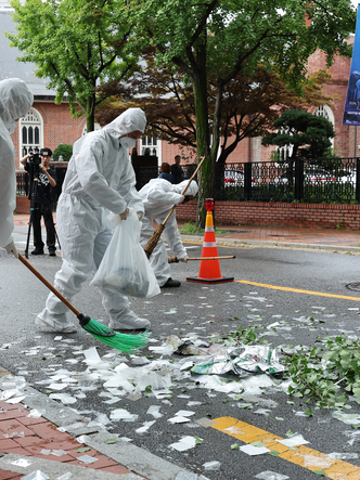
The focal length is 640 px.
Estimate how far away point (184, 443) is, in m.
3.23
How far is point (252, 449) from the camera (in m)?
3.15
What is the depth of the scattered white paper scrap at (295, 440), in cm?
323.5
